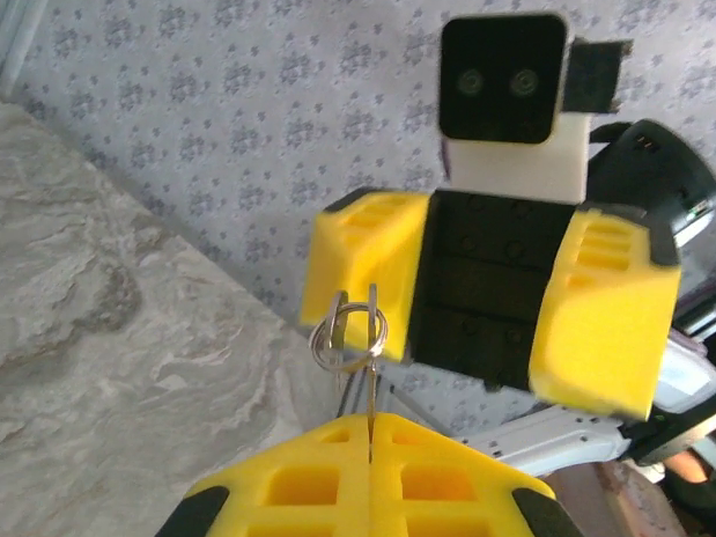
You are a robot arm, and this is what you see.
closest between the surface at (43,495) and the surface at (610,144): The surface at (610,144).
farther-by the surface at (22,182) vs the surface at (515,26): 412 millimetres.
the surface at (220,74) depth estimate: 604 millimetres.
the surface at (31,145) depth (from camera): 596 millimetres.
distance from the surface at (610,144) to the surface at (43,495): 451 millimetres.
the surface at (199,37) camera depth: 591 millimetres.
